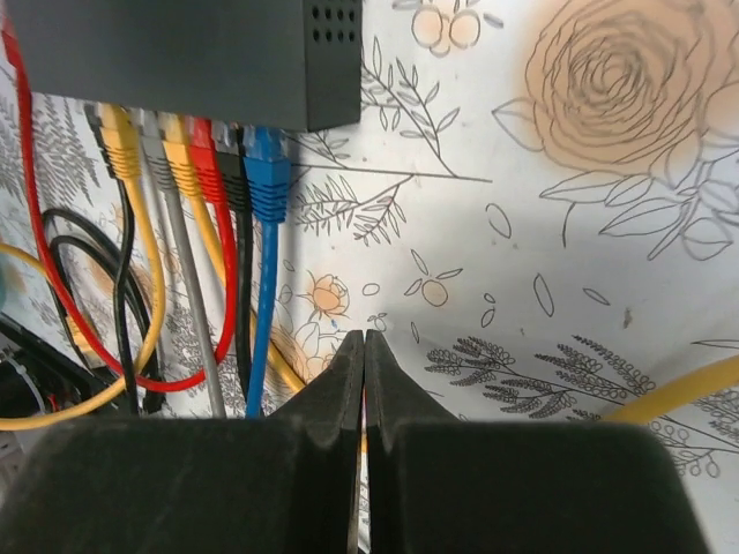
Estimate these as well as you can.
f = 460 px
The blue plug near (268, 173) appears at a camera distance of 14.6 centimeters.
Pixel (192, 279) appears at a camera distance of 20.1 centimeters.
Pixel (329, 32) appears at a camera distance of 11.7 centimeters.
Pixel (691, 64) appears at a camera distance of 9.1 centimeters.
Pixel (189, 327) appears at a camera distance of 24.7 centimeters.
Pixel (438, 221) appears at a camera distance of 13.7 centimeters.
